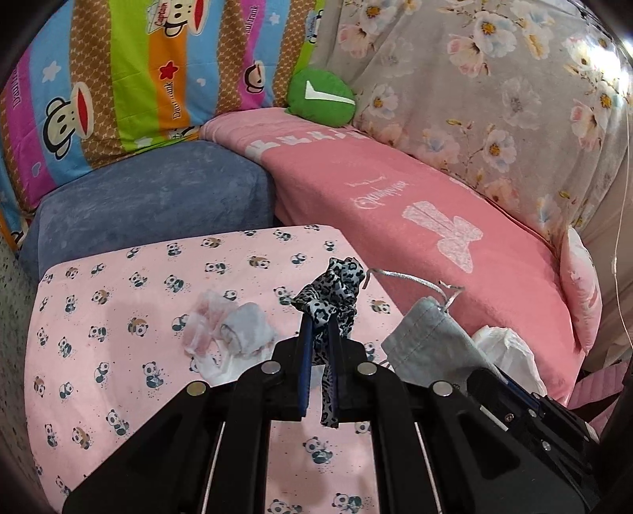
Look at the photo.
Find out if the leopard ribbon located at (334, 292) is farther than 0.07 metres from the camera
Yes
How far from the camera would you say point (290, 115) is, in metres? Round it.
Around 0.98 metres.
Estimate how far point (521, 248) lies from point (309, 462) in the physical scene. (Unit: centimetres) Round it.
Approximately 87 centimetres.
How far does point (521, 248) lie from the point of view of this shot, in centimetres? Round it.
It's roughly 63 centimetres from the lens.
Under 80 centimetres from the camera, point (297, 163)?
Yes
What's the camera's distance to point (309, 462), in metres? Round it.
Approximately 0.20 metres.
